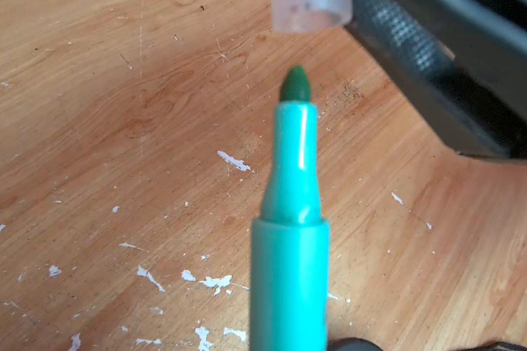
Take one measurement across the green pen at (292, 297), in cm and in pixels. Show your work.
Actual span ~ 1.4 cm
Opposite edges: (251, 296), (326, 298)
Span in pixels = sqrt((326 - 251)**2 + (298 - 296)**2) = 75 px
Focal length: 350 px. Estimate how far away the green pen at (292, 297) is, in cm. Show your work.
Depth = focal length * actual span / span in pixels = 350 * 1.4 / 75 = 6.5 cm
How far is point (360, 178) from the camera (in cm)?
29.9
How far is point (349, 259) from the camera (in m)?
0.266
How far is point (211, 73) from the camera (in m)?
0.309
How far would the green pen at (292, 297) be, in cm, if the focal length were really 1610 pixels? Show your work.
Depth = focal length * actual span / span in pixels = 1610 * 1.4 / 75 = 30.1 cm
